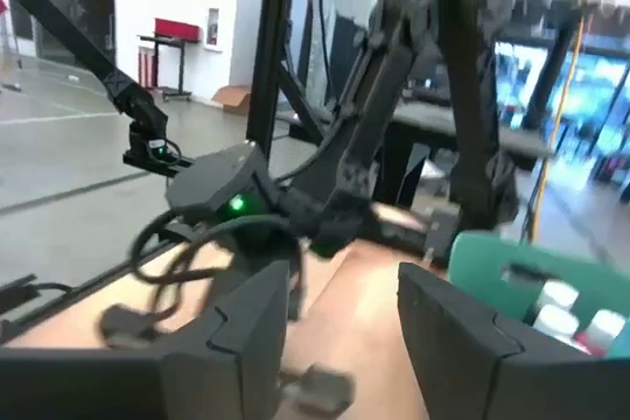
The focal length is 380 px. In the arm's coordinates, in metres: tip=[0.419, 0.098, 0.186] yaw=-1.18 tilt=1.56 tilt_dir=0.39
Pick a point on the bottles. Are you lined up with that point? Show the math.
Bottles: pixel (557, 315)
Going straight down, the gripper lands: below the picture
Offset right in the picture ≈ 0.205 m
Offset up in the picture ≈ 0.157 m
Picture right, in the arm's axes = (cos(yaw), sin(yaw)) = (cos(-1.18), sin(-1.18)) = (0.381, -0.925)
Picture up, in the arm's axes = (-sin(yaw), cos(yaw)) = (0.925, 0.381)
Move = offset right * picture right + offset up * picture up = 0.205 * (0.381, -0.925) + 0.157 * (0.925, 0.381) = (0.223, -0.130) m
Goal = tip + move = (0.419, 0.098) + (0.223, -0.130) = (0.642, -0.032) m
Length of the move = sqrt(0.223^2 + (-0.130)^2) = 0.258 m
Lined up (within 0.02 m)? 0.258 >= 0.02, so no
